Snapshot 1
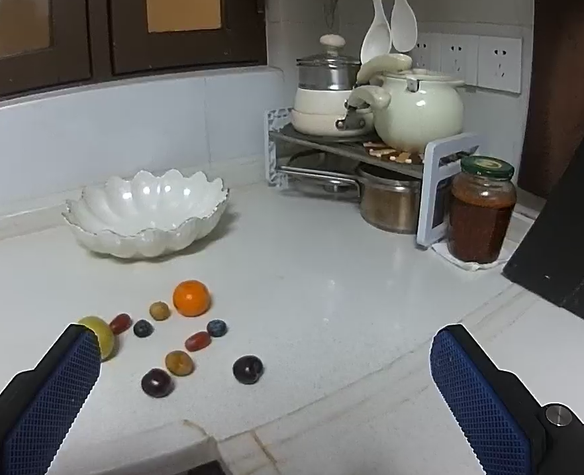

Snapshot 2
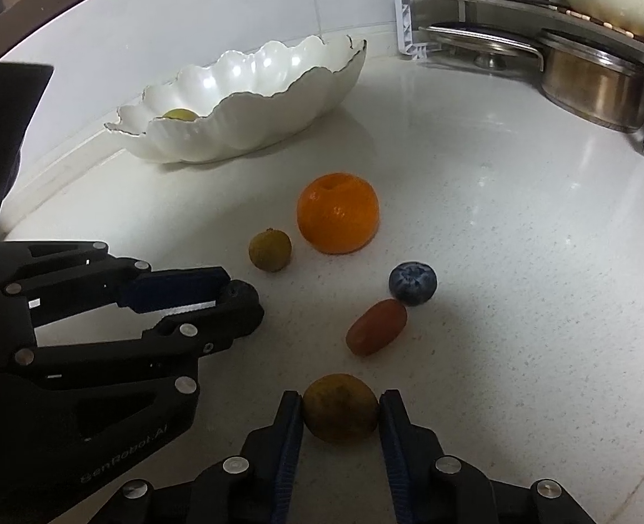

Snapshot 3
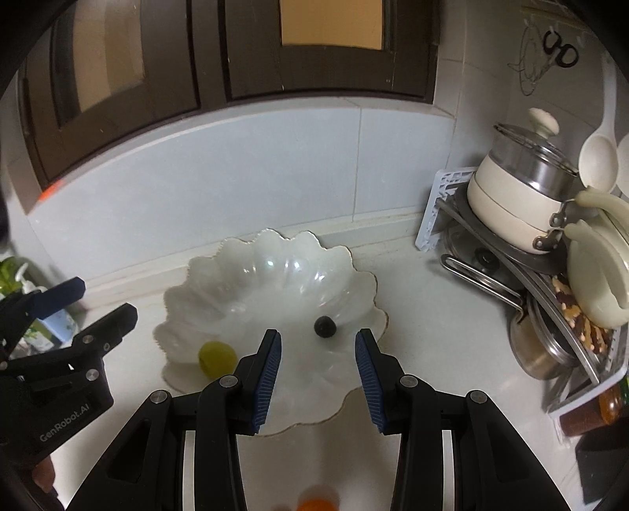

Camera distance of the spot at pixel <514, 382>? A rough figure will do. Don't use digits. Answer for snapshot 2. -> one hundred twenty millimetres
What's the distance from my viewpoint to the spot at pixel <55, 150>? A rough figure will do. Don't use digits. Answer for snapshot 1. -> six hundred sixty-five millimetres
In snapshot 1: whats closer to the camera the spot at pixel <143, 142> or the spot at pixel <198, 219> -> the spot at pixel <198, 219>
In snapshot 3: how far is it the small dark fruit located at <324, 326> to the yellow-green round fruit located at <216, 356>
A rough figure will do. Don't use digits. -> one hundred thirty-eight millimetres
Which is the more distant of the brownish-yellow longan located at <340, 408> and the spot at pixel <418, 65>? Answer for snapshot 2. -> the spot at pixel <418, 65>
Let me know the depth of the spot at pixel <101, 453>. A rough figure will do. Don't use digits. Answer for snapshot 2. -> sixty-one millimetres
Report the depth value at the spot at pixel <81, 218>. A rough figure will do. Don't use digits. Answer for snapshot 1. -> six hundred forty-one millimetres
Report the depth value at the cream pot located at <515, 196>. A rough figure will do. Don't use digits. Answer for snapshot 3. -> two hundred nineteen millimetres
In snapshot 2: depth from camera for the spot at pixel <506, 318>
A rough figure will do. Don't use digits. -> one hundred forty-two millimetres
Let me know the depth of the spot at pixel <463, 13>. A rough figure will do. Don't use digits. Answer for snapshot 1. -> five hundred ninety-two millimetres
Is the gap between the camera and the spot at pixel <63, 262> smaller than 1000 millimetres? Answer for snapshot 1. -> yes
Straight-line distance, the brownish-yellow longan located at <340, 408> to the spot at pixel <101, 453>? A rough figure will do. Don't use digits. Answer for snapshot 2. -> seventy-six millimetres
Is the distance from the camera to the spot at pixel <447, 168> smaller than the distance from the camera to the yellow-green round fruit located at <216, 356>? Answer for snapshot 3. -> no
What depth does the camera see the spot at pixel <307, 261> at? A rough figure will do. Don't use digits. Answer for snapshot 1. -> five hundred ninety-six millimetres
